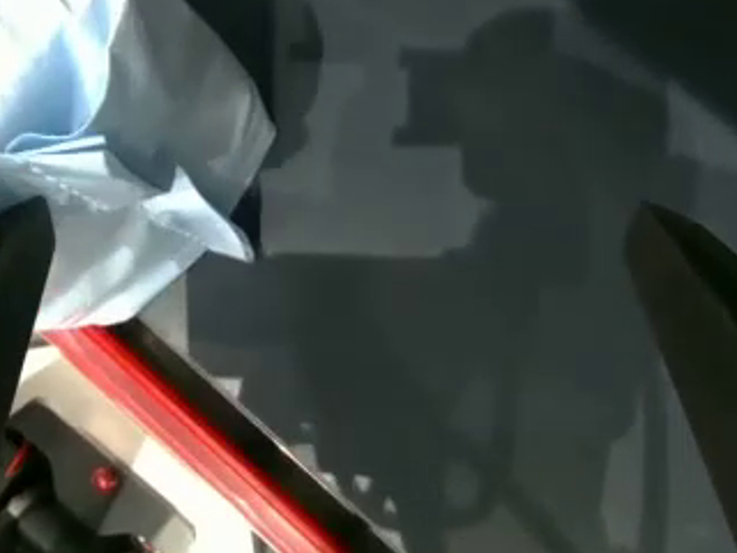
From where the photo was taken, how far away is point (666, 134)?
0.640 ft

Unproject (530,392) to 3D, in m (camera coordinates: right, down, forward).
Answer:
(0.038, 0.028, 0.190)

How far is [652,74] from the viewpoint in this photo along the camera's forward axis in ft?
0.643

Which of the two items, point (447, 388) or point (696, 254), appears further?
point (447, 388)

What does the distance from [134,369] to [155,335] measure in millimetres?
10

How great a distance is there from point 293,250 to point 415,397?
4.7 centimetres

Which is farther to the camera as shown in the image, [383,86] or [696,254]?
[383,86]

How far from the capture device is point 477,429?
0.190 m

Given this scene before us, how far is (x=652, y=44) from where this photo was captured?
0.645 feet

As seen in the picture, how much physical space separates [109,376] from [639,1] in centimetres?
16.6

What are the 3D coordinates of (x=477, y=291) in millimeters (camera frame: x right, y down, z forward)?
(26, 4, 192)

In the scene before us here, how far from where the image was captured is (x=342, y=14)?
7.75 inches

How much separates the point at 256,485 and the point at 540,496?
6.8 centimetres

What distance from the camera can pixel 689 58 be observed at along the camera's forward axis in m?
0.196

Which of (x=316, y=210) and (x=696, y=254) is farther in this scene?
(x=316, y=210)

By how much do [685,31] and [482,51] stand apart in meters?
0.050

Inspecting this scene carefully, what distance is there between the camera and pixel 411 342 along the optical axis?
0.191m

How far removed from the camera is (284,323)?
0.626ft

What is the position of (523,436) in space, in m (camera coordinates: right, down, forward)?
(0.037, 0.038, 0.190)

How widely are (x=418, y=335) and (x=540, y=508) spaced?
50mm

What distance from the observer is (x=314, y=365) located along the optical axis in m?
0.190
